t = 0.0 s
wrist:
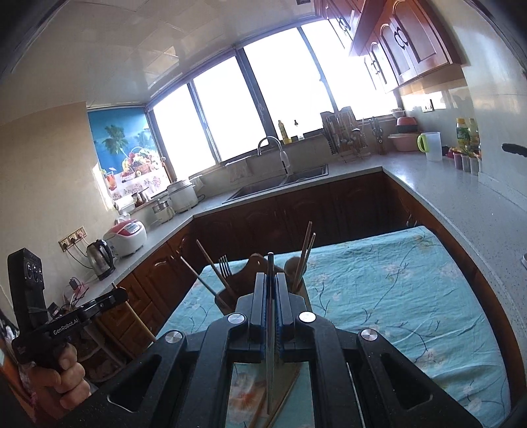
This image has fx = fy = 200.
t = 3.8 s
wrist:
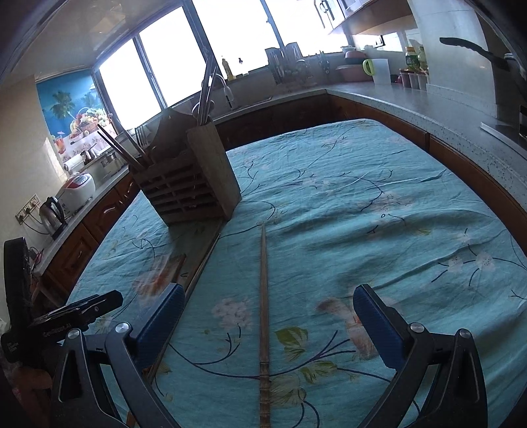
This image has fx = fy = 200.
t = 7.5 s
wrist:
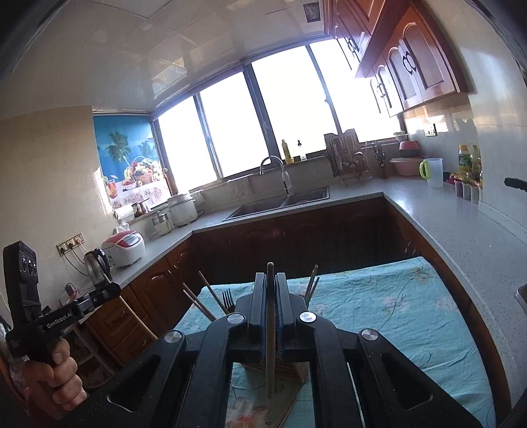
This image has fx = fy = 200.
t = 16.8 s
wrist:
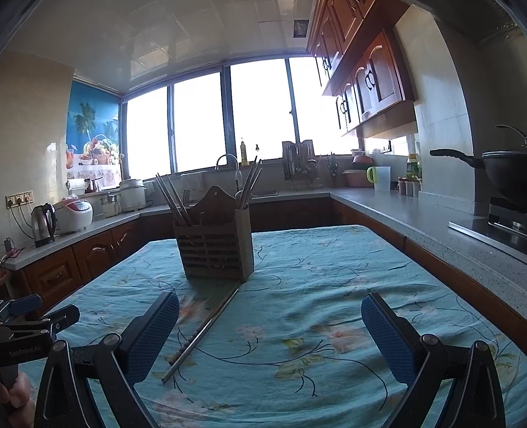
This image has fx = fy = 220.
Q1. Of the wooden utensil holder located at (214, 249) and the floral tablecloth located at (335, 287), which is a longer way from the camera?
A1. The wooden utensil holder.

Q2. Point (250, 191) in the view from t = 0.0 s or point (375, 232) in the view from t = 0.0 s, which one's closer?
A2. Point (375, 232) in the view from t = 0.0 s.

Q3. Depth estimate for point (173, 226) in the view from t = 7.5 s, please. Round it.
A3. 6 ft.

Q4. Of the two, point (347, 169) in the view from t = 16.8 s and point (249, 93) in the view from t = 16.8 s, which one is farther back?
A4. Point (249, 93) in the view from t = 16.8 s.

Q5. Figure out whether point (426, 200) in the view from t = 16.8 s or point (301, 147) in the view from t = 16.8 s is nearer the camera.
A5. Point (426, 200) in the view from t = 16.8 s.

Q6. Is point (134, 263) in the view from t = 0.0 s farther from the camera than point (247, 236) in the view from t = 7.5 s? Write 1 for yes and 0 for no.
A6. 0

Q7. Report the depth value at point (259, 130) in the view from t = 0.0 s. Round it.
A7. 6 ft.

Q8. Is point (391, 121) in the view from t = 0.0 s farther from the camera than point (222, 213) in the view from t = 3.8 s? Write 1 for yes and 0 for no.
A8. 1

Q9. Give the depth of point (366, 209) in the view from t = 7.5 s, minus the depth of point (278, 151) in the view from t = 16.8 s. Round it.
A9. -3 ft.

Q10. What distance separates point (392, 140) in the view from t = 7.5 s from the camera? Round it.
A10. 5 ft.

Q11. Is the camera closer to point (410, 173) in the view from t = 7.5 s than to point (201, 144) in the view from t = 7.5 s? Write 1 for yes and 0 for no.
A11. 1

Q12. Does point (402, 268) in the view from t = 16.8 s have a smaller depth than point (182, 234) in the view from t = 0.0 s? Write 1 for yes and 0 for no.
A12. 1

